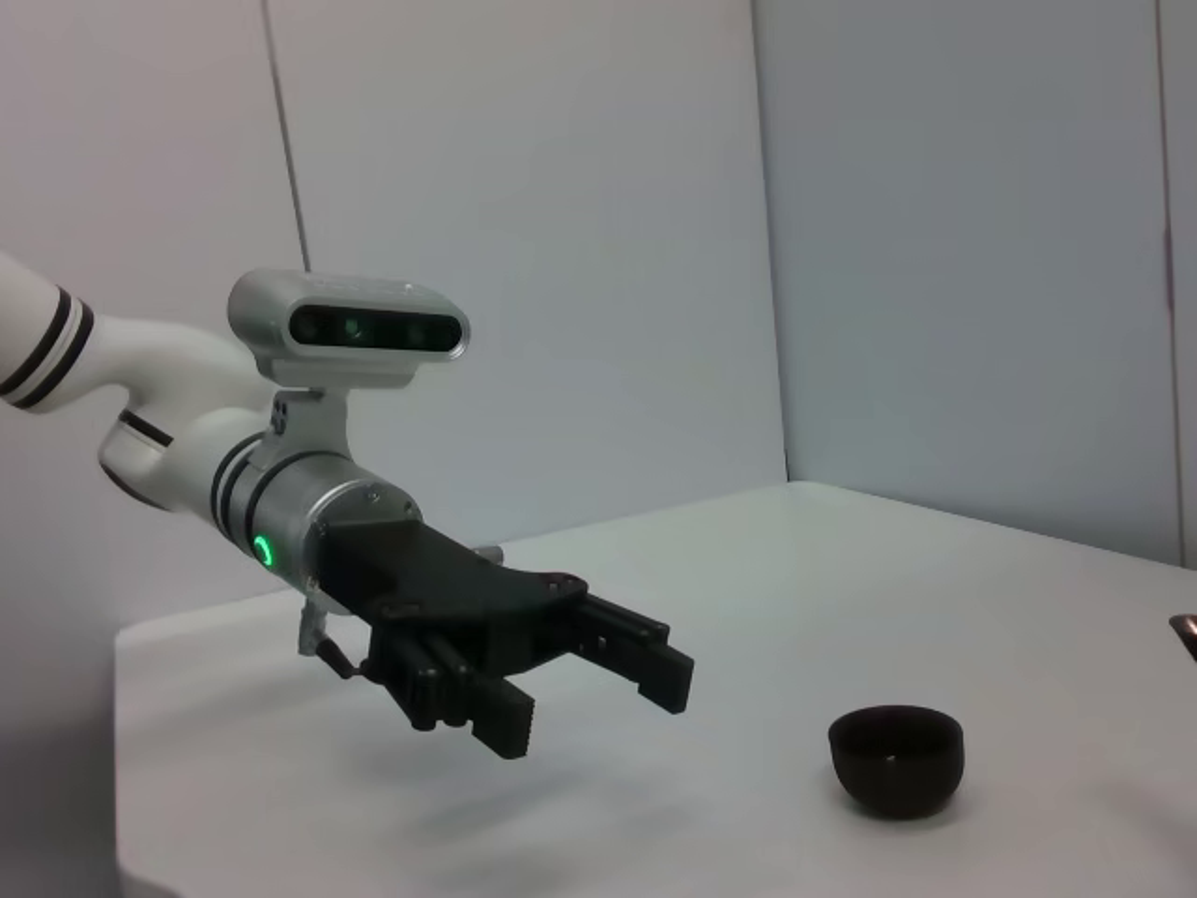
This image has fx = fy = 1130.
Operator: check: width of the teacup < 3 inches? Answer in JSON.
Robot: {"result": true}
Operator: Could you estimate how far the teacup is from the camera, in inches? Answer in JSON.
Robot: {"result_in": 18.1}
